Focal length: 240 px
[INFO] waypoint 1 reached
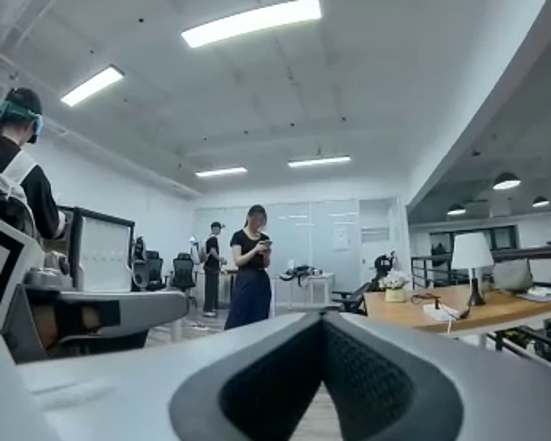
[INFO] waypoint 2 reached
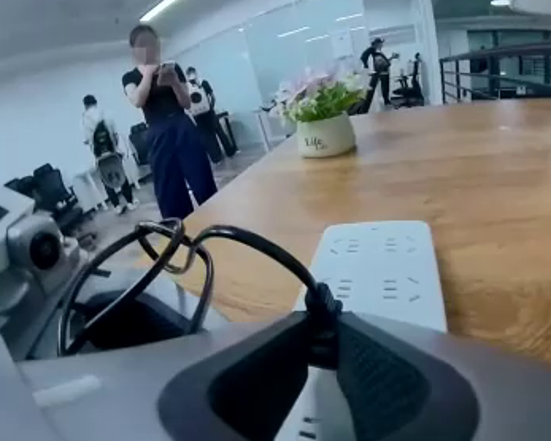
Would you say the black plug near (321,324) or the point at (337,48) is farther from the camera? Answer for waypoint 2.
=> point at (337,48)
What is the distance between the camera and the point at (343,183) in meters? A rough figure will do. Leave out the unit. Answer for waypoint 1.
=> 5.2
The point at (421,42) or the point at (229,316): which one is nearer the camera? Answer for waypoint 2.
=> point at (229,316)
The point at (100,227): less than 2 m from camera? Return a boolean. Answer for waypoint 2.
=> false
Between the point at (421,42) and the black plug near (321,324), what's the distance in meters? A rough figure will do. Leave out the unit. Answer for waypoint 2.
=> 4.5
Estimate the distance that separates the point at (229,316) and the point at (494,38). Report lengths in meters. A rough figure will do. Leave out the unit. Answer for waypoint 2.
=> 7.0
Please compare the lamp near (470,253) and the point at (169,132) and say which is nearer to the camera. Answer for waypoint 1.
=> lamp near (470,253)
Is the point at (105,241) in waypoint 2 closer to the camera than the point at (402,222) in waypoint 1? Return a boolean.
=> true
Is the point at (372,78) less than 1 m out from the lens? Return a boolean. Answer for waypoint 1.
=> false
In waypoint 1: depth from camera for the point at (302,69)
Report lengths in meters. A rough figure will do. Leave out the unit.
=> 3.1
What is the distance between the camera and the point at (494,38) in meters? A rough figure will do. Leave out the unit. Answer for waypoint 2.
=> 3.1
